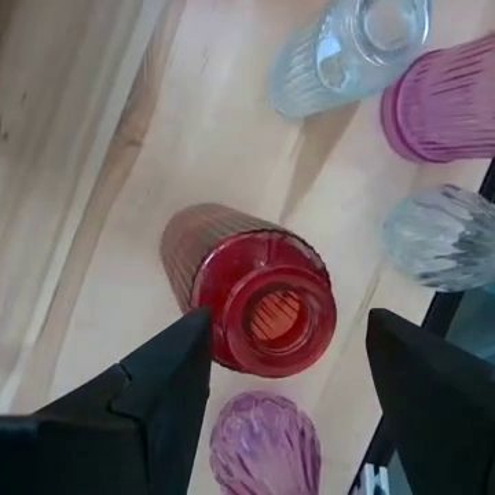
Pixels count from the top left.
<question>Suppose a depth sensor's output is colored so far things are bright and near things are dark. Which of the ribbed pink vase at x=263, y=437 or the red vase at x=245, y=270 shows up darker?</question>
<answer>The red vase.</answer>
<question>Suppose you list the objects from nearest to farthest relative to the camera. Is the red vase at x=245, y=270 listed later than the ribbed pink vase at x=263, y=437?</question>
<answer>No.</answer>
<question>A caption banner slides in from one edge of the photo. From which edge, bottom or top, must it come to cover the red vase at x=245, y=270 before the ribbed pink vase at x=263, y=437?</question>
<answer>Top.</answer>
